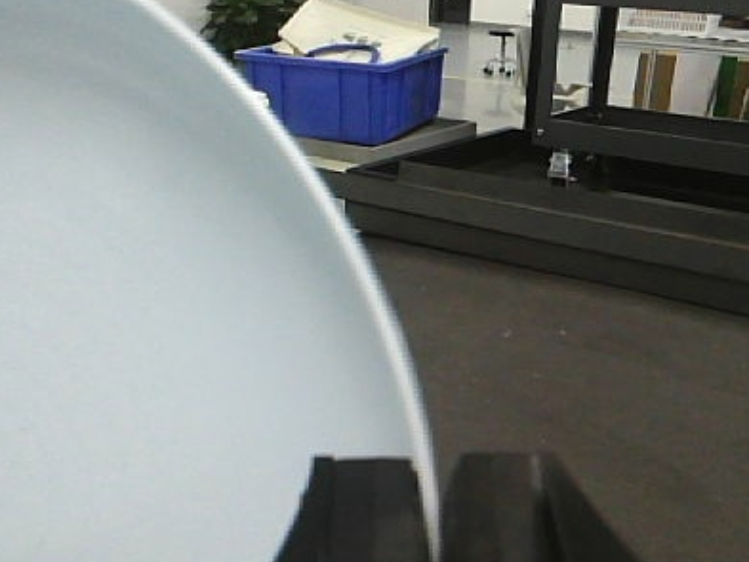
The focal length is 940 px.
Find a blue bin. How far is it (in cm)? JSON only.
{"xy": [334, 101], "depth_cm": 191.8}
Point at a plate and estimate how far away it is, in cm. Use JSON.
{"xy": [105, 317], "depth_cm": 15.5}
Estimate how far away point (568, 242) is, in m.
1.177
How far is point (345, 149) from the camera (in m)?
1.842
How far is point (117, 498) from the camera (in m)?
0.154
